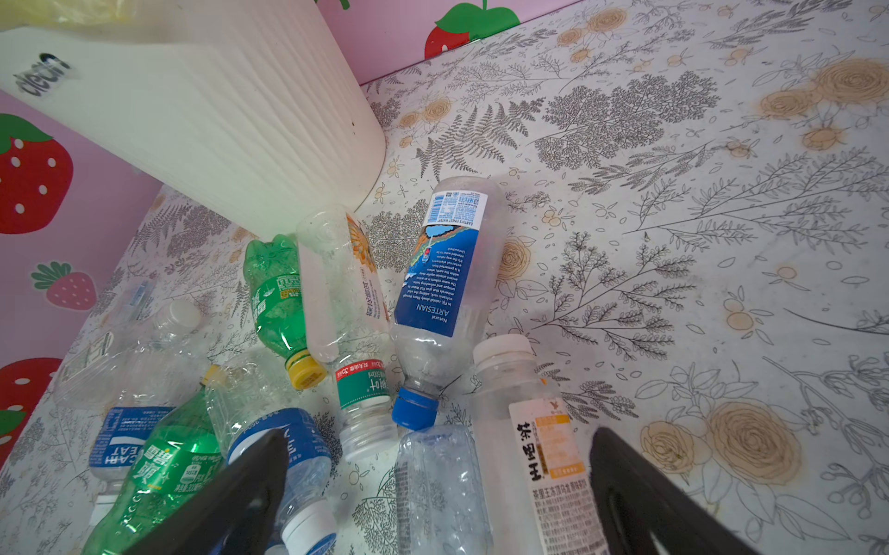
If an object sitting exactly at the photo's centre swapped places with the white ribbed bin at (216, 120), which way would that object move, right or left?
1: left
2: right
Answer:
1
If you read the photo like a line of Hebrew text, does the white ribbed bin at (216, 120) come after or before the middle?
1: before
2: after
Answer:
2
